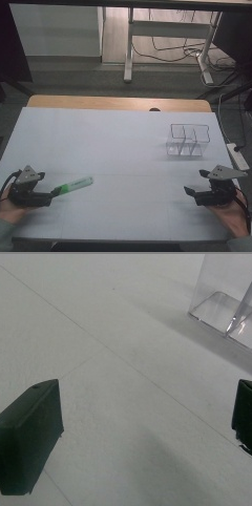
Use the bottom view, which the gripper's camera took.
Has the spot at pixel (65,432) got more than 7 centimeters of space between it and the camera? yep
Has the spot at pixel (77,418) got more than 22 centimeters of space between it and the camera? nope
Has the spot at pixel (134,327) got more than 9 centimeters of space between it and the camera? yep
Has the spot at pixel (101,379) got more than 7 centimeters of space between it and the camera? yep
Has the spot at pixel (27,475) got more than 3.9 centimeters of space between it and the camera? yep
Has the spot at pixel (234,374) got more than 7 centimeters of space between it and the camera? yep
